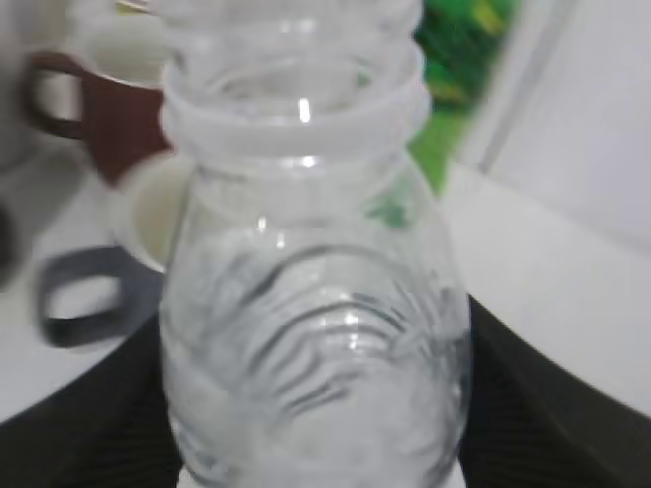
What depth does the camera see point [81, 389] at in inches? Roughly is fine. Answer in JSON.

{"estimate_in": 3}

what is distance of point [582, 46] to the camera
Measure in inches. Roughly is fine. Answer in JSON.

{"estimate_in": 13}

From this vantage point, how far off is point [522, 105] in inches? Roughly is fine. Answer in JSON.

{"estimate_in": 14}

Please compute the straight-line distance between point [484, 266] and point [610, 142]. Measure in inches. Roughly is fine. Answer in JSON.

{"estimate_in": 5}

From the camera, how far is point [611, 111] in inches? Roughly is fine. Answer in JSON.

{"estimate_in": 13}

